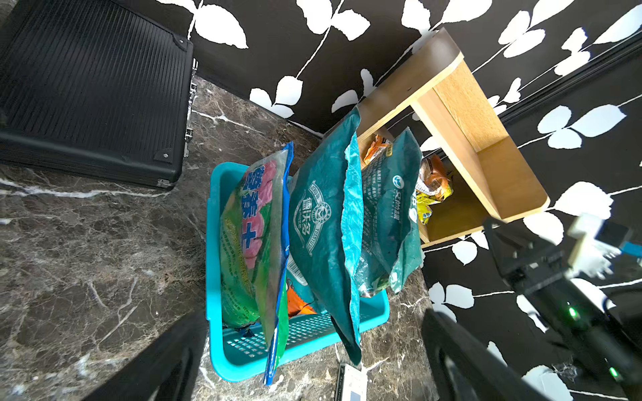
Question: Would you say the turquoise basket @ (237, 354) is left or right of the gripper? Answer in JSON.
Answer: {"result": "left"}

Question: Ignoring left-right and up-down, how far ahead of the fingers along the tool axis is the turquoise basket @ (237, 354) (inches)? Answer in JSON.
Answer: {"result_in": 3.8}

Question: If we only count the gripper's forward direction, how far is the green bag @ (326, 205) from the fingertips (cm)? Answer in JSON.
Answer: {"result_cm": 10.1}

